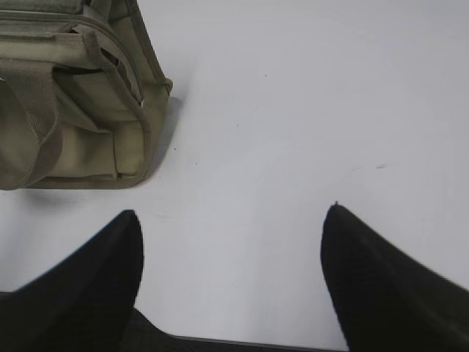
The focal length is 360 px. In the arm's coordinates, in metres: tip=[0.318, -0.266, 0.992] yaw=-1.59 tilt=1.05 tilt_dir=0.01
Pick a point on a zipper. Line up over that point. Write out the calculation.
Zipper: at (26, 16)
Where the gripper would land: (240, 344)
Gap right in the picture ≈ -0.146 m
Gap up in the picture ≈ 0.187 m
Picture right, in the arm's axes = (cos(yaw), sin(yaw)) = (cos(-1.59), sin(-1.59)) = (-0.019, -1.000)
Picture up, in the arm's axes = (-sin(yaw), cos(yaw)) = (1.000, -0.019)
Move = gap right × picture right + gap up × picture up = -0.146 × (-0.019, -1.000) + 0.187 × (1.000, -0.019) = (0.190, 0.142) m
Target = tip + move = (0.318, -0.266) + (0.190, 0.142) = (0.508, -0.124) m
Length of the move = √(0.190² + 0.142²) = 0.237 m
Lined up already (within 0.02 m)? 0.237 ≥ 0.02, so no
